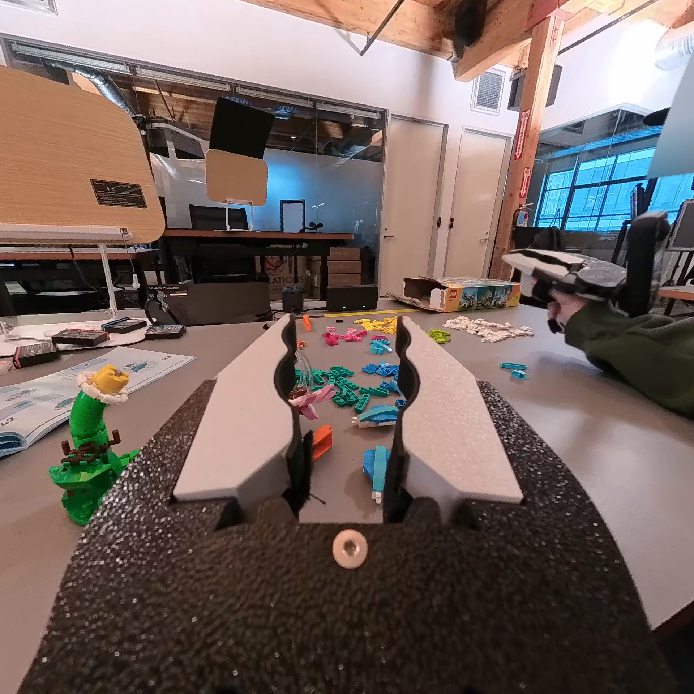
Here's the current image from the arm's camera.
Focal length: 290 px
The camera sees the point at (622, 75) at a depth of 3.48 metres.
Seen from the camera, of the point at (209, 57) and the point at (592, 192) the further one is the point at (592, 192).
The camera's distance to the point at (662, 189) is greater than its distance to the point at (548, 32) by 2.02 metres.
In this image, the depth of the point at (132, 35) is roughly 2.72 metres.
